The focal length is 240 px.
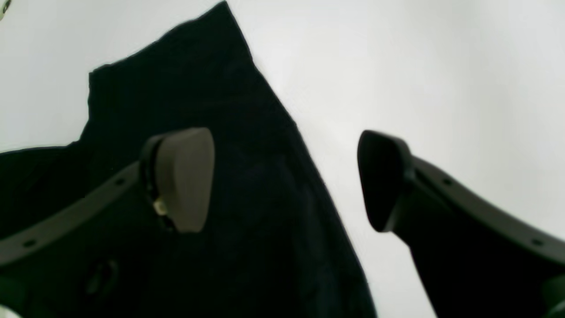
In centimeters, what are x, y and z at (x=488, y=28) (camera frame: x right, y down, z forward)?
(17.2, -11.0, 20.0)

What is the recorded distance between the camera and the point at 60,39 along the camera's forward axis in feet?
1.18

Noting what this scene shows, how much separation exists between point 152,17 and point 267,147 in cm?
24.3

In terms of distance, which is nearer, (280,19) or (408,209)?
(408,209)

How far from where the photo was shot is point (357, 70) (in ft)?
0.73

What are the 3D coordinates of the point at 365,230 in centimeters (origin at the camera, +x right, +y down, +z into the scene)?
(6.6, 5.7, 19.3)

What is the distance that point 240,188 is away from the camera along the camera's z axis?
22.8cm

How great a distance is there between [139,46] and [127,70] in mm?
34

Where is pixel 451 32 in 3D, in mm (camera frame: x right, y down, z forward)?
(146, -109, 207)

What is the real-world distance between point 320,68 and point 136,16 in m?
0.27

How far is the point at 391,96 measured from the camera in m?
0.21

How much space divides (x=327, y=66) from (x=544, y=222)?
202 mm

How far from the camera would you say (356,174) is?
8.04 inches

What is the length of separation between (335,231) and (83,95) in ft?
1.17

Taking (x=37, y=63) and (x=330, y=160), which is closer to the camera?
(x=330, y=160)

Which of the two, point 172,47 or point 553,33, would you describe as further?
point 172,47

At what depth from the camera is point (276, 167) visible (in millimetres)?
226

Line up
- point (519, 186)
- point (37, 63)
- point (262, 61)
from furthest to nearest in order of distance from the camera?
point (37, 63) > point (262, 61) > point (519, 186)

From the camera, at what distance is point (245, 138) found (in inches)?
9.52

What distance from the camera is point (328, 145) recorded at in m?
0.22

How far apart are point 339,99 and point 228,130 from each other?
114 mm

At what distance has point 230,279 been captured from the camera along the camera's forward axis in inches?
8.47

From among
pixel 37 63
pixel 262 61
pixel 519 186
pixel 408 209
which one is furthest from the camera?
pixel 37 63
